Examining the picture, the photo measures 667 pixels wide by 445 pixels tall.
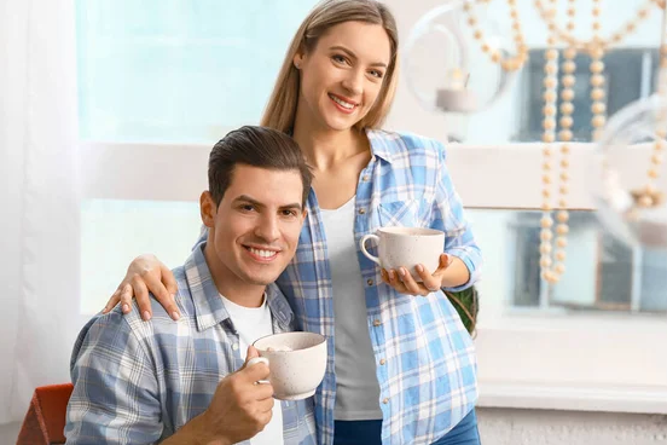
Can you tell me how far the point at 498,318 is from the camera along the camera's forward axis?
7.25 ft

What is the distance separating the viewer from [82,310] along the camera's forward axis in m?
2.19

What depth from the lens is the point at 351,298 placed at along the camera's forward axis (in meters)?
1.39

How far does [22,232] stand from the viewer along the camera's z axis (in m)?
1.91

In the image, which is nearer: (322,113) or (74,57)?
(322,113)

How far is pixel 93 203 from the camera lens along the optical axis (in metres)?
2.18

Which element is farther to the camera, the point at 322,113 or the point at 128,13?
the point at 128,13

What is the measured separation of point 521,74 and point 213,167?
3.61 ft

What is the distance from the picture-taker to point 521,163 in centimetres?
201

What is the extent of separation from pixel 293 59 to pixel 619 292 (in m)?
1.21

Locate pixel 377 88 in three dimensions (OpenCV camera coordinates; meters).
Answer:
(0.08, -0.23, 1.37)

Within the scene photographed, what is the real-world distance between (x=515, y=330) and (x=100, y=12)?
53.9 inches

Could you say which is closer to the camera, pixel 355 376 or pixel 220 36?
pixel 355 376

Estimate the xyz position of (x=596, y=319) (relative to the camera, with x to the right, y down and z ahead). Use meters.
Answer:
(0.71, 0.26, 2.18)

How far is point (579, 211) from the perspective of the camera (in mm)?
2075

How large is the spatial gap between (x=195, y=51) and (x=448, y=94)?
143cm

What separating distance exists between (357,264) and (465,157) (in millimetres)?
727

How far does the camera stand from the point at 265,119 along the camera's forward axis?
150cm

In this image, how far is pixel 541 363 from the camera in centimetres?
212

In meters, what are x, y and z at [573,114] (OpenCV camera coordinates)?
(0.62, -0.28, 2.07)

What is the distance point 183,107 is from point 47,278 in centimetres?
56
